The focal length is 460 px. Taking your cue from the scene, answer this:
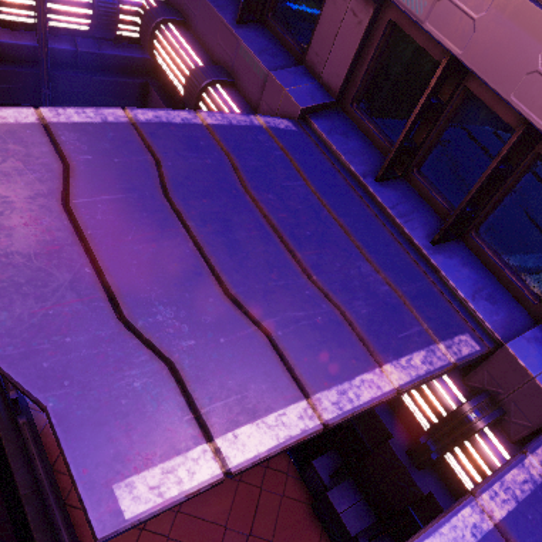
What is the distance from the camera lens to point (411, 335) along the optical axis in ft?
14.3

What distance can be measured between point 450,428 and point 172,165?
13.4 feet

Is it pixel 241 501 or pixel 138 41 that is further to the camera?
pixel 138 41

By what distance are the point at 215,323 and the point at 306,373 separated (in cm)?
84

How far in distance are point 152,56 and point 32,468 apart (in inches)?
292

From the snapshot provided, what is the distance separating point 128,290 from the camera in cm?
369

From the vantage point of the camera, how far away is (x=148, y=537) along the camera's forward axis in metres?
7.00

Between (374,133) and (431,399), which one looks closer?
(431,399)

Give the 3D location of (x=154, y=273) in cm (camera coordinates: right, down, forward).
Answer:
(-95, 6, 388)

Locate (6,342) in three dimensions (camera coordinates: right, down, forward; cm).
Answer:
(-177, 50, 313)

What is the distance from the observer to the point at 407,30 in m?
5.89

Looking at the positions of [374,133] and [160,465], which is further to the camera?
[374,133]

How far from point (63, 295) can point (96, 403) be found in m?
0.94

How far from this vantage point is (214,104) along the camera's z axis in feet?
25.5

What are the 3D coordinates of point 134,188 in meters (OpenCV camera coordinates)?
(-1.26, -0.72, 4.53)

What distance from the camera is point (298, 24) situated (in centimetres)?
771

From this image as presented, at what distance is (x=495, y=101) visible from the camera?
508 centimetres

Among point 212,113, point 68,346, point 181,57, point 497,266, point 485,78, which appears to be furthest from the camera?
point 181,57

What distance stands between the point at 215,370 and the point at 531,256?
3879 millimetres

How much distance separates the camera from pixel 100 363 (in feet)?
10.5

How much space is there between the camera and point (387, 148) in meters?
6.35

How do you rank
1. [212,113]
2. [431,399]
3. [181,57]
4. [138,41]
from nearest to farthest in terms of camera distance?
[431,399], [212,113], [181,57], [138,41]

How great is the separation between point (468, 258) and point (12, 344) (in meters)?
4.75
